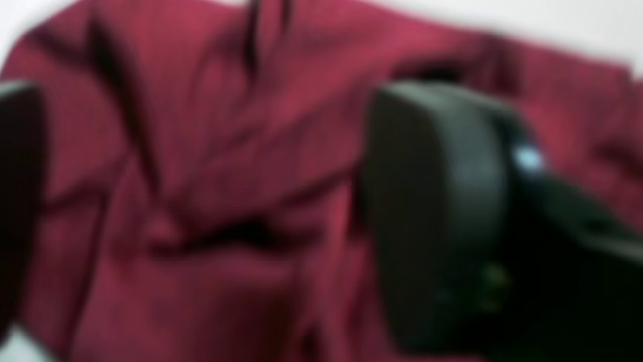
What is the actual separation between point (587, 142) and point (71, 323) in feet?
0.614

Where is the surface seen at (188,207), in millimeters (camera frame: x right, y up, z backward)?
(-39, -8, -181)

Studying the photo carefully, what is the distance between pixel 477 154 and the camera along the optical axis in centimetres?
8.5

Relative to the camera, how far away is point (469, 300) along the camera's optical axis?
0.089 metres

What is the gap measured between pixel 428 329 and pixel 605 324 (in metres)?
0.023

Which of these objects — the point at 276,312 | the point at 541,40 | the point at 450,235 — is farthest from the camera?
the point at 541,40

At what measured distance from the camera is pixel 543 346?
0.277 ft

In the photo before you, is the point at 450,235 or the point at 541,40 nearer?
the point at 450,235

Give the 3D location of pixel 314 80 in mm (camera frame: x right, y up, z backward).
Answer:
(-3, 32, -207)

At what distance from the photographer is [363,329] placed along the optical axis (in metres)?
0.188

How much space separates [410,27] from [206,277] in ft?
0.392

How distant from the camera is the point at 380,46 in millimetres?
225

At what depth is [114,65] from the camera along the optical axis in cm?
19.0

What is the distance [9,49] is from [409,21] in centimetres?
13.8

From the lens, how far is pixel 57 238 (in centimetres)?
17.8

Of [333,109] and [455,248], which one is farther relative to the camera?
[333,109]

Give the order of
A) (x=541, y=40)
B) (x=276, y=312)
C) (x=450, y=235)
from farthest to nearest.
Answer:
(x=541, y=40) → (x=276, y=312) → (x=450, y=235)

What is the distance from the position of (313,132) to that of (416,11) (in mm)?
77

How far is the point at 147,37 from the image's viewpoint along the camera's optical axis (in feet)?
0.630

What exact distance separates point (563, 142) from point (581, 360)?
0.563 feet

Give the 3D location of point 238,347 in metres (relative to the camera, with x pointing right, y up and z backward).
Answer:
(-0.023, -0.044, -0.168)

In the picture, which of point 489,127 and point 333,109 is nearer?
point 489,127

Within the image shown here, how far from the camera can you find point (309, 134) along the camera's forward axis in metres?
0.195
